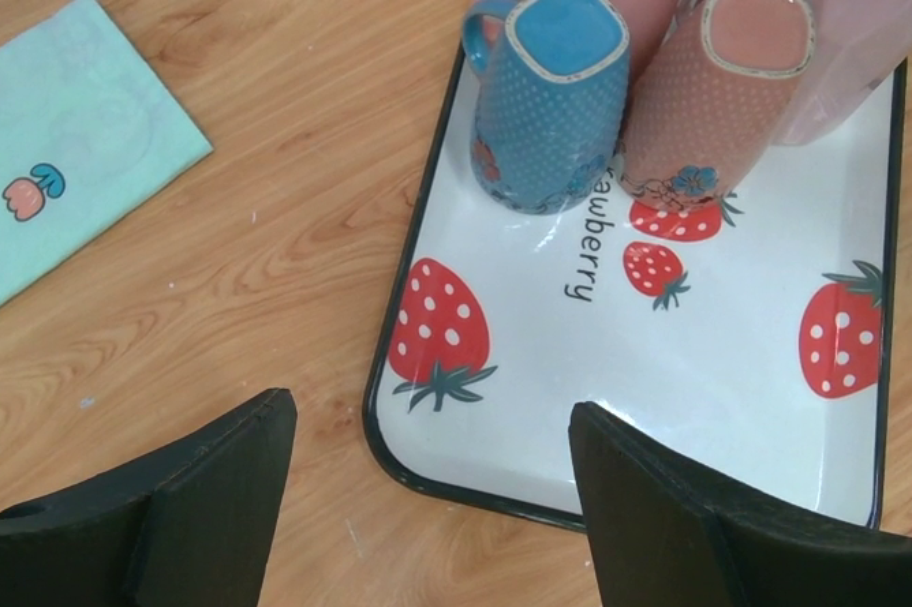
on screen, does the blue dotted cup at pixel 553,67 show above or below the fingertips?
Above.
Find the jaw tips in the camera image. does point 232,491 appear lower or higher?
Lower.
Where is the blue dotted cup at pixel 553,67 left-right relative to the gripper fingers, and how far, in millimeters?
right 52
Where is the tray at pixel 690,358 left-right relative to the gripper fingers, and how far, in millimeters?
right 143
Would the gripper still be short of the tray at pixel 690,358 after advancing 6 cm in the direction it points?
Yep.
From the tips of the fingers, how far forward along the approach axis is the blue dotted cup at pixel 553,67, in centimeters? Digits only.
17.4
